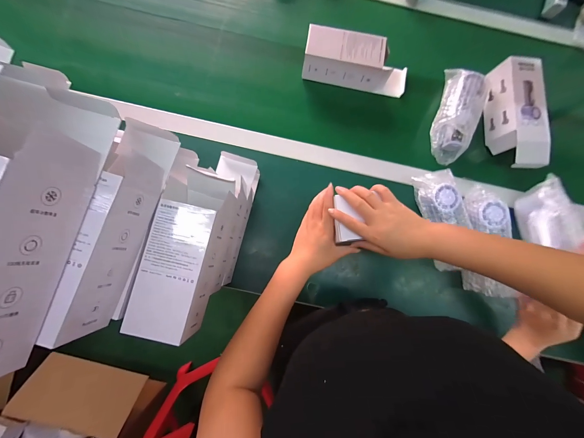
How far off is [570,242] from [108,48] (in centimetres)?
103.9

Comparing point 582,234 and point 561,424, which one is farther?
point 582,234

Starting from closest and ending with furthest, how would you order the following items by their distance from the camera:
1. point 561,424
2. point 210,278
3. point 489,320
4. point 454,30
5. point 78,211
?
point 561,424
point 78,211
point 210,278
point 489,320
point 454,30

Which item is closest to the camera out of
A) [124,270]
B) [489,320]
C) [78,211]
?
[78,211]

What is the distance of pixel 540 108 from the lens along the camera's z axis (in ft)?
1.670

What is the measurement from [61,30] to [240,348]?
0.808 meters

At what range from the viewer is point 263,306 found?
350 millimetres

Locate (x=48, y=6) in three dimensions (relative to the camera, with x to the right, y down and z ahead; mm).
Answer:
(-581, -507, 586)

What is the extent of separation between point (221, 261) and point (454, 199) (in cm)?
44.9

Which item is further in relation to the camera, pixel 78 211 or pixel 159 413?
pixel 159 413

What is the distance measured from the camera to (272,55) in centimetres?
56.6

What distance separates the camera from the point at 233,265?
1.556 feet

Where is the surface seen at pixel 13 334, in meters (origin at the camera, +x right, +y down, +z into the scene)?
(-0.215, 0.089, 0.190)

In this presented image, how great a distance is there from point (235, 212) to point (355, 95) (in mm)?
414

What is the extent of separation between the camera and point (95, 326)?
0.851 ft

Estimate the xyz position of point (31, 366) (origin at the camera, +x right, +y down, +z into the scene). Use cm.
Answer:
(-94.1, 53.2, 88.8)

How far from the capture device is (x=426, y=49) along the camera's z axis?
0.698 meters

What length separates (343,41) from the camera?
0.511 meters

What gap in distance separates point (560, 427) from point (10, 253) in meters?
0.374

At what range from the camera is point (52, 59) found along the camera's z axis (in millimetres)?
542

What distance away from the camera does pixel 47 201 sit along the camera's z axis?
19.1 centimetres

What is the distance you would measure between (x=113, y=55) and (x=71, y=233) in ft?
1.871

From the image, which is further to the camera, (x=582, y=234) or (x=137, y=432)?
(x=137, y=432)
